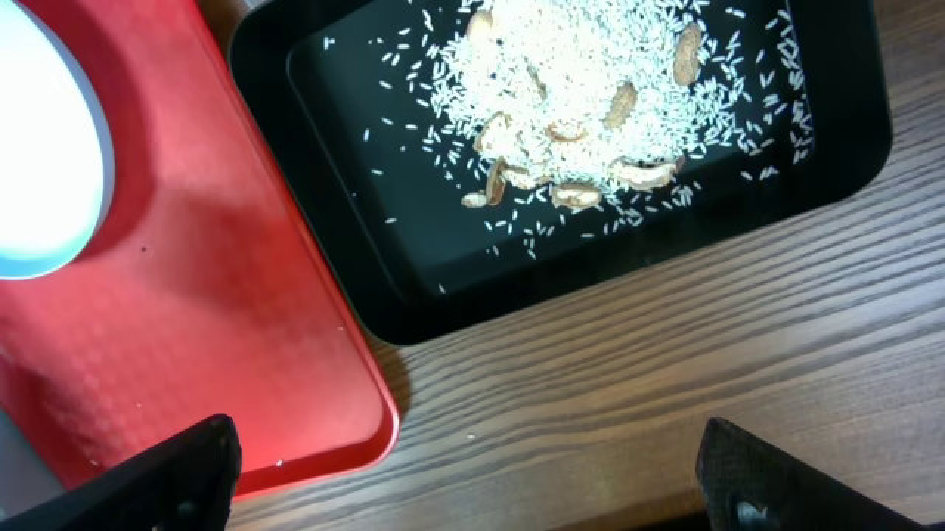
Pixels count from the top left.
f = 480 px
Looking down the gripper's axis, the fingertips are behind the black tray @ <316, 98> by 211 millimeters.
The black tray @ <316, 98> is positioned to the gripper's left.
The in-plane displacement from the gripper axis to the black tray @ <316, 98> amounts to 87 millimeters left and 45 millimeters up.
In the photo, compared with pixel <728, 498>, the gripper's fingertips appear higher.
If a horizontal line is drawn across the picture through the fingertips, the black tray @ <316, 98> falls above it.
